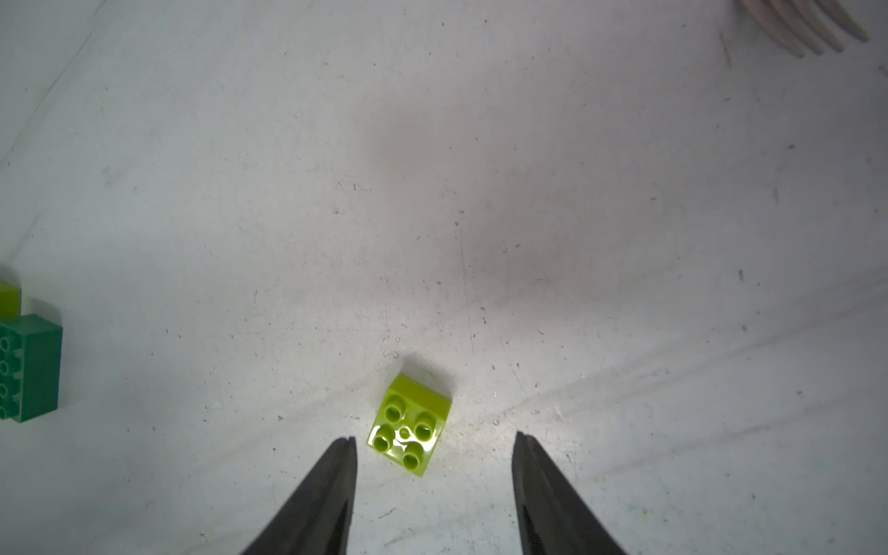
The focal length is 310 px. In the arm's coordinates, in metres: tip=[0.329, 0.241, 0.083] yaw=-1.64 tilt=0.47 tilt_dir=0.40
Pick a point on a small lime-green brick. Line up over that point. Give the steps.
Small lime-green brick: at (411, 417)
Spot straight below the gripper: (463, 376)
Error right in the picture: about -0.021 m
Error up in the picture: about -0.013 m
Picture right, in the arm's axes = (cos(yaw), sin(yaw)) = (cos(-1.64), sin(-1.64)) = (-0.069, -0.998)
Picture up, in the arm's axes = (-sin(yaw), cos(yaw)) = (0.998, -0.069)
Move = error right * picture right + error up * picture up = -0.021 * (-0.069, -0.998) + (-0.013) * (0.998, -0.069) = (-0.012, 0.022) m
Target = tip + move = (0.329, 0.241) + (-0.012, 0.022) = (0.317, 0.263) m
Length of the move = sqrt((-0.012)^2 + 0.022^2) = 0.025 m
Lined up already (within 0.02 m)? 0.025 >= 0.02, so no
